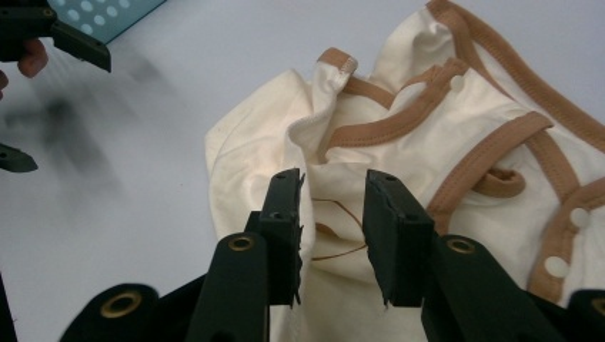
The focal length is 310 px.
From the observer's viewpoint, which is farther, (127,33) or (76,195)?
(127,33)

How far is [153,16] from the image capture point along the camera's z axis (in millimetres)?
332

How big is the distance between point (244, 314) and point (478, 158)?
135 millimetres

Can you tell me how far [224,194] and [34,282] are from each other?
14.9cm

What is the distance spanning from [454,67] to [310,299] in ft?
0.489

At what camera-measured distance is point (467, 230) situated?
15.6cm

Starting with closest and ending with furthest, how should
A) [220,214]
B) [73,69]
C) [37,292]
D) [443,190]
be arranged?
1. [443,190]
2. [220,214]
3. [37,292]
4. [73,69]

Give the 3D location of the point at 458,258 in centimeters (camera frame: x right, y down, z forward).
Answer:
(3.3, 1.9, 6.6)

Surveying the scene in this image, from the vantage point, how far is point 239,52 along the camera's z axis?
267mm

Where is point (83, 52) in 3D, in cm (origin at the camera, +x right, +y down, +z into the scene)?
(-16.5, -9.0, 23.3)

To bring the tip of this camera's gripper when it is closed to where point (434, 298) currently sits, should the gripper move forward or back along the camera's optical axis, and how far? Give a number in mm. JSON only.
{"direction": "back", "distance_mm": 45}

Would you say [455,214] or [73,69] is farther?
[73,69]

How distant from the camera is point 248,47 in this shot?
0.872ft

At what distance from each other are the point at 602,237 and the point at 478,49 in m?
0.129

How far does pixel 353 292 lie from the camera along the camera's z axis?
0.155 m

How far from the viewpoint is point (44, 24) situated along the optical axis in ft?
0.725

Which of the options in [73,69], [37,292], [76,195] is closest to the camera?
[37,292]

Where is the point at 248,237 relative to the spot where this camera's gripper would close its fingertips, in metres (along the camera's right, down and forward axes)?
(-0.021, 0.009, -0.040)

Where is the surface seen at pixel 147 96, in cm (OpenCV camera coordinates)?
(-13.4, -6.5, 26.9)

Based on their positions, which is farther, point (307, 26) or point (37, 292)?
point (307, 26)

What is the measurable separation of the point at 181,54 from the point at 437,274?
0.291 m

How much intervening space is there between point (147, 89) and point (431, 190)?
0.249m

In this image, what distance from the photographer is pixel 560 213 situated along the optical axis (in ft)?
0.485

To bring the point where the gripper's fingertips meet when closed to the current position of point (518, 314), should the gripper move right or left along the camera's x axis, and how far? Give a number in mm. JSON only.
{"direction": "right", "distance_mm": 27}

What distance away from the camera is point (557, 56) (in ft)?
0.628

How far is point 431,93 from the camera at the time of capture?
0.172m

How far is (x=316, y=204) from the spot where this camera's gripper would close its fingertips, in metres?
0.049
